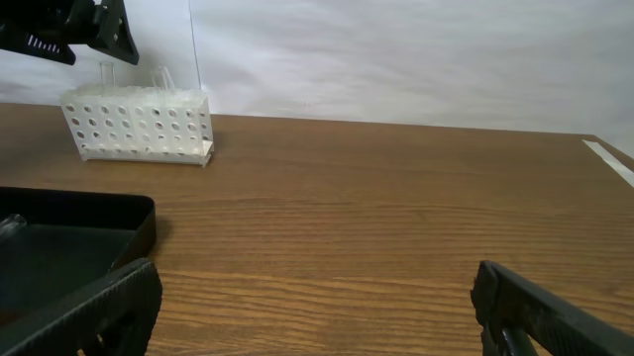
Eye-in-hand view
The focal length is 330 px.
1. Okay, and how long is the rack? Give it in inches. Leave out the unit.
7.5
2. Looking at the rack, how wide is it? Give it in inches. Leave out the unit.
4.0
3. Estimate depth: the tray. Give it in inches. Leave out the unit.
13.2
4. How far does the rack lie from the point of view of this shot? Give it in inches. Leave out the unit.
17.2
